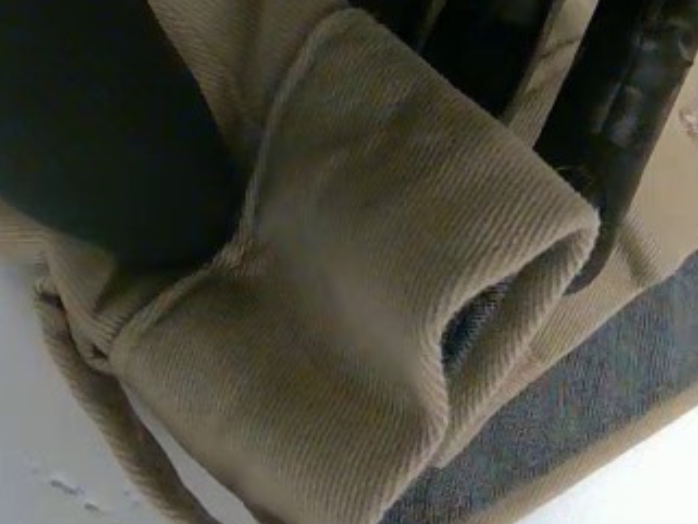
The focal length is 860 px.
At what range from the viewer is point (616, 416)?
0.153 metres

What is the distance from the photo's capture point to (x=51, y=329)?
0.113 m

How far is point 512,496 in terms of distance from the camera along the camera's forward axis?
0.139 metres

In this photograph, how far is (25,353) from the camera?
0.112 metres

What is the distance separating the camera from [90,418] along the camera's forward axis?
111 mm

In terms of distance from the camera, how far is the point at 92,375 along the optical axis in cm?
11.2
